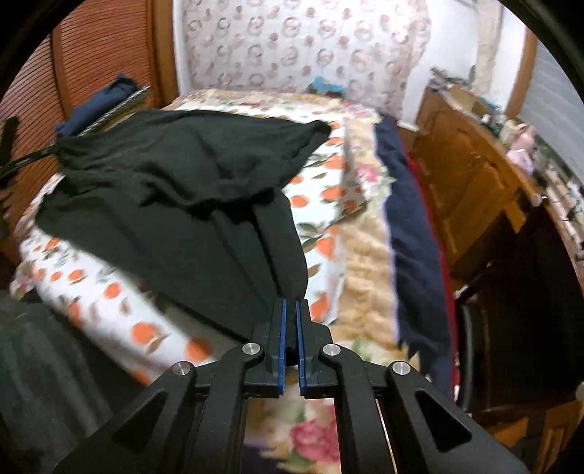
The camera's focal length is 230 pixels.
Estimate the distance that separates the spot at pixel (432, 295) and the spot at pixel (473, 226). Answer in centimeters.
approx. 84.6 cm
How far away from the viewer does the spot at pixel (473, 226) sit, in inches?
approx. 36.0 in
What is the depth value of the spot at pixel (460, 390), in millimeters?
approx. 305 mm
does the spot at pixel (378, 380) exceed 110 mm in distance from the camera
no
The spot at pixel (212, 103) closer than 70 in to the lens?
yes
